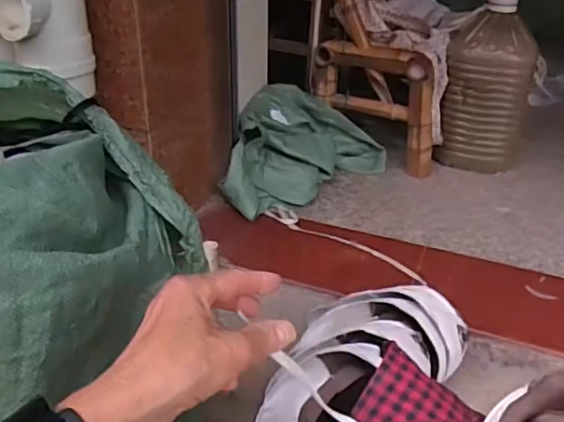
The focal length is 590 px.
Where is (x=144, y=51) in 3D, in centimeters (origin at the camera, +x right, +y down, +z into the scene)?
(-22.7, -26.4, 97.3)

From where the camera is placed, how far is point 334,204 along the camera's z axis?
4.207ft

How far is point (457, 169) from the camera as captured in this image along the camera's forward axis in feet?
4.672

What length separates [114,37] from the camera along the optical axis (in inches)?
38.02

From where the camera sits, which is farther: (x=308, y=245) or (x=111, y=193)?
(x=308, y=245)

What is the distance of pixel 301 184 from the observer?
129.9 cm

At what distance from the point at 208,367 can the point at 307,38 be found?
49.37 inches

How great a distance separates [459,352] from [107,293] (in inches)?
21.33

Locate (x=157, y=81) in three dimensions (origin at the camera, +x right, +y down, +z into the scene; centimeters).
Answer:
(-21.8, -22.8, 103.1)

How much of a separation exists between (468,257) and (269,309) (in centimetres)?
39.9

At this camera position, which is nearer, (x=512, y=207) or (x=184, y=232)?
(x=184, y=232)

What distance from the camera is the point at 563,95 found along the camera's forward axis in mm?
1886

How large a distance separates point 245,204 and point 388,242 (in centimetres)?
30.2

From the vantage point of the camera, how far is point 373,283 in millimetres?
1045

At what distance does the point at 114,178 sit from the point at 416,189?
84.1 centimetres

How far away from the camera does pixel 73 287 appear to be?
19.15 inches

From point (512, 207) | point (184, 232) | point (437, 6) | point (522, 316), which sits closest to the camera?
point (184, 232)

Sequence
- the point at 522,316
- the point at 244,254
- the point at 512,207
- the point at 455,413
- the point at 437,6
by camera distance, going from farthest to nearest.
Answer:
the point at 437,6, the point at 512,207, the point at 244,254, the point at 522,316, the point at 455,413

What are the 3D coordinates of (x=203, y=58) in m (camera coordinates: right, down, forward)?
(-0.154, -0.300, 1.153)

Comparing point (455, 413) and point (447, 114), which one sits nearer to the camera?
point (455, 413)

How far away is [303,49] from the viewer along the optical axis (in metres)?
1.472

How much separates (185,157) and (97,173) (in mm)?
581

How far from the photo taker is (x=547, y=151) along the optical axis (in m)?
1.479
